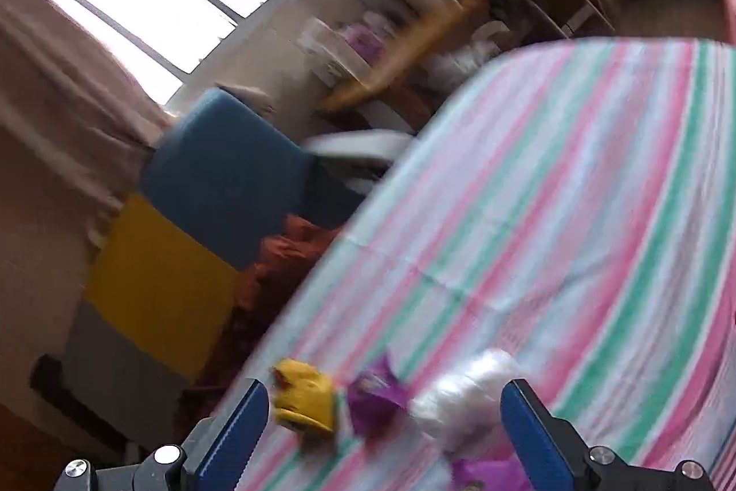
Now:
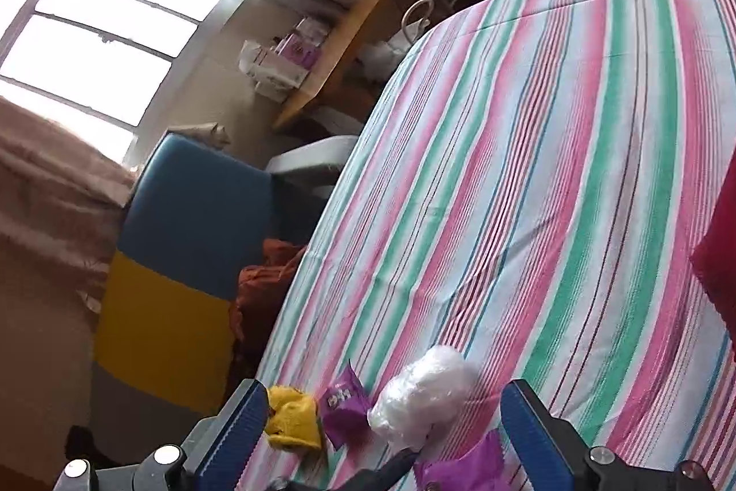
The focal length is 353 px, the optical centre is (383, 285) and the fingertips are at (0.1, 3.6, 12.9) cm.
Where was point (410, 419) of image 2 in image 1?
[462, 416]
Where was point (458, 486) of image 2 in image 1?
[504, 486]
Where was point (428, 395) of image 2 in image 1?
[486, 394]
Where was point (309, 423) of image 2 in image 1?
[324, 405]
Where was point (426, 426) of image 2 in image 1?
[473, 425]
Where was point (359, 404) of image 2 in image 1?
[395, 394]
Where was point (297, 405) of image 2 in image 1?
[315, 383]
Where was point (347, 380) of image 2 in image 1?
[384, 368]
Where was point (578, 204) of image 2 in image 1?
[643, 248]
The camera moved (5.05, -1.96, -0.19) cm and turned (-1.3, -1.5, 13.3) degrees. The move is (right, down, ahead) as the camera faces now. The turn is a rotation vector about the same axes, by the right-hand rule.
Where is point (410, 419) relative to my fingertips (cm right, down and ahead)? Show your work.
In image 1: (462, 416)
Lens distortion: small
With the camera's turn undone = (462, 416) rotated by (1.3, 1.5, -13.3) degrees = (498, 385)
Shift in x = 498 - 410 = 88 px
Pixels from centre = 498 - 383 = 115 px
Depth = (focal length * move right - pixels from centre * move ahead) / shift = (353 * 5.05 - 115 * (-0.19)) / 88 = (1782.65 - (-21.85)) / 88 = 1804.5 / 88 = 20.5 cm
Right of the camera ~ 1.7 cm
Down from the camera ~ 8.3 cm
From the fingertips = (right, down, depth) - fingertips = (1.7, 8.3, 20.5) - (0.1, 3.6, 12.9) = (1.6, 4.7, 7.6) cm
Between the fingers? no
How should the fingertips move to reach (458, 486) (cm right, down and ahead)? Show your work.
In image 1: (504, 486)
Lens distortion: too large to triangulate
Depth ~ 15.7 cm
Right of the camera ~ 3.9 cm
Down from the camera ~ 10.3 cm
From the fingertips = (right, down, depth) - fingertips = (3.9, 10.3, 15.7) - (0.1, 3.6, 12.9) = (3.8, 6.7, 2.8) cm
Between the fingers? no
